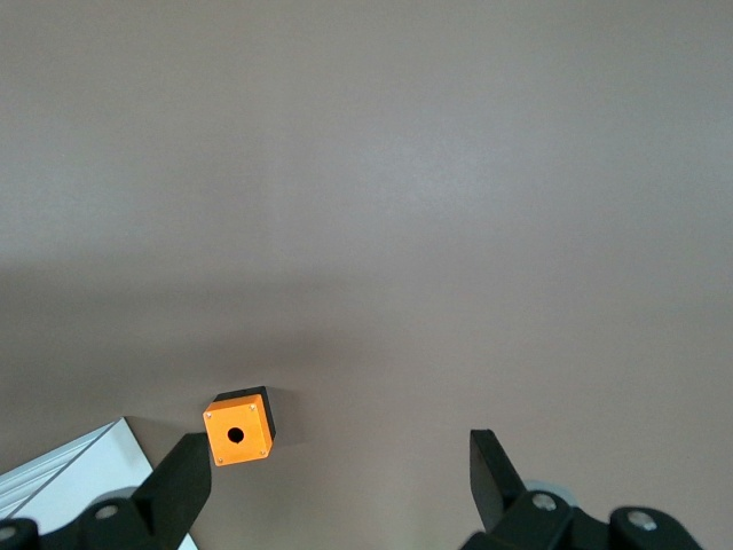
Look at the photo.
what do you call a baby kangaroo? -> a joey
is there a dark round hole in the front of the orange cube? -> yes, there's a dark round hole in the middle of its face.
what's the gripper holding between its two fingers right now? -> nothing, they're apart
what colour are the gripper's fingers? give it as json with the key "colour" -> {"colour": "black"}
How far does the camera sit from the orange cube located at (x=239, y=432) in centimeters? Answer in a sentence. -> Measured from the camera, the orange cube located at (x=239, y=432) is 60.1 cm away.
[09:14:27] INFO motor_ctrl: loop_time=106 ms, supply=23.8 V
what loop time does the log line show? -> the loop time is 106 ms.
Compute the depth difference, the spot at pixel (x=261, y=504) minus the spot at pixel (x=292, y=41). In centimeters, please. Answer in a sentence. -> The depth of the spot at pixel (x=261, y=504) exceeds that of the spot at pixel (x=292, y=41) by 9.4 cm.
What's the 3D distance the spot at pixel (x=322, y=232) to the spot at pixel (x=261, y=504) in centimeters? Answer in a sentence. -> Measured in 3D, the distance from the spot at pixel (x=322, y=232) to the spot at pixel (x=261, y=504) is 42.4 cm.
